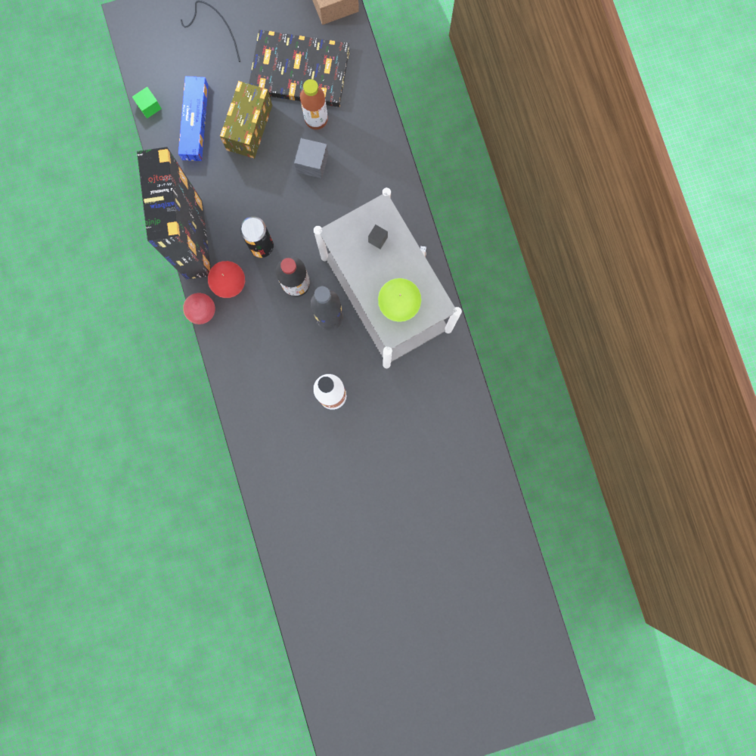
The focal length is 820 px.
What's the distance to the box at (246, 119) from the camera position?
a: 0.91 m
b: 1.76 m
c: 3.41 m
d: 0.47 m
b
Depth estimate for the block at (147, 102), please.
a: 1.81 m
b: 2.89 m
a
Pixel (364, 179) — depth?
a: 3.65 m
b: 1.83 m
b
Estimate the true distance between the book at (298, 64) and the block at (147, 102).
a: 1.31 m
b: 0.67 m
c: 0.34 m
c
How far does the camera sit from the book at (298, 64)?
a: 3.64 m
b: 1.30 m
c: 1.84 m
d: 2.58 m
c
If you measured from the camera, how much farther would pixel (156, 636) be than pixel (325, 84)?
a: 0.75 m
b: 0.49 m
b
